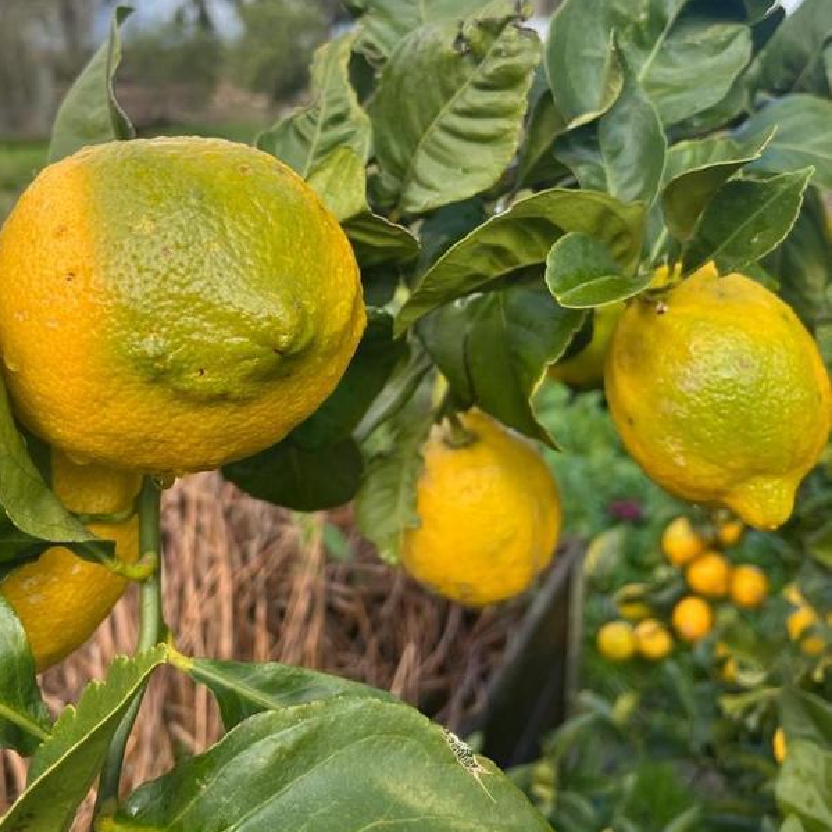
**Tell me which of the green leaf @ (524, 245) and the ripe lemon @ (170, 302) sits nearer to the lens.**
The ripe lemon.

